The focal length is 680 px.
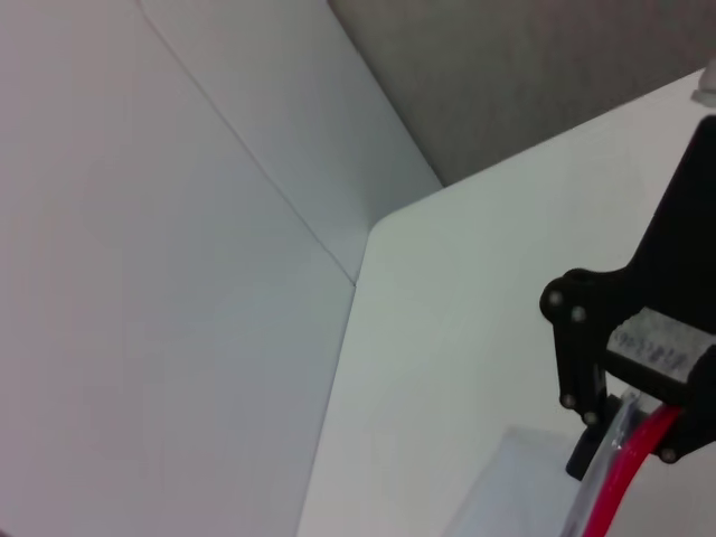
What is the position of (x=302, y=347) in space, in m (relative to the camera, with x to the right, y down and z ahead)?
(-0.040, 0.064, 0.568)

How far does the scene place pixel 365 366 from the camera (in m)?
0.560

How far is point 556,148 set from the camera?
0.593 m

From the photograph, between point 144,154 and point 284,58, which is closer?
point 144,154

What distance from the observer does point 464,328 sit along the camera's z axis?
0.506 metres

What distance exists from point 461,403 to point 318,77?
435mm

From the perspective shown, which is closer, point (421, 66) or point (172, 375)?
point (172, 375)

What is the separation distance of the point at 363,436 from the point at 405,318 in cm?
11.3

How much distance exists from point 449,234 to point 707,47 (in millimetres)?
433

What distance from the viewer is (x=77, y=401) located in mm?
374

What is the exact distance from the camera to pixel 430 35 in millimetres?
853

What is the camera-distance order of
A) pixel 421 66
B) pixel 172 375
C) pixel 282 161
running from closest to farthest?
1. pixel 172 375
2. pixel 282 161
3. pixel 421 66

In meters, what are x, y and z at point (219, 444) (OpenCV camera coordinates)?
(-0.087, 0.115, 0.454)

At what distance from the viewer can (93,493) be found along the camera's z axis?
1.200 feet

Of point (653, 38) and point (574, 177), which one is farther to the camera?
point (653, 38)

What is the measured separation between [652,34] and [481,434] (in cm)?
59.1

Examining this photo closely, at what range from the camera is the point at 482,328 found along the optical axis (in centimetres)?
49.2

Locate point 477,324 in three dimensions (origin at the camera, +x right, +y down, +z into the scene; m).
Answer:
(0.093, 0.039, 0.499)

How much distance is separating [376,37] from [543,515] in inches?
26.28

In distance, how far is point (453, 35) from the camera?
84.7 cm

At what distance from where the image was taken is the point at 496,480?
15.52 inches

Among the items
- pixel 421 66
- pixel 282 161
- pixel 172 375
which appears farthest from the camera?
pixel 421 66

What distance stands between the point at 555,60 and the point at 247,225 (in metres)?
0.494
